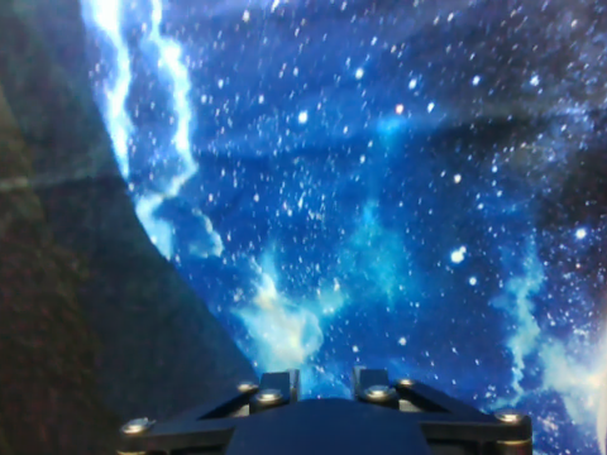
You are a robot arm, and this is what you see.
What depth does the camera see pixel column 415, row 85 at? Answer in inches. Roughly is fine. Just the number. 12
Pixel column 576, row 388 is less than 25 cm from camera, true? no
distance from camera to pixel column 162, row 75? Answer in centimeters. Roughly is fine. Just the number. 31
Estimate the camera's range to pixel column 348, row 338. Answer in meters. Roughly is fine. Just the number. 0.35
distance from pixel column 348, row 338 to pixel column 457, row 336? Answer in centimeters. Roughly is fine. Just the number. 7
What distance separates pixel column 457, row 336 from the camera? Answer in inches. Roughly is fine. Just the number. 13
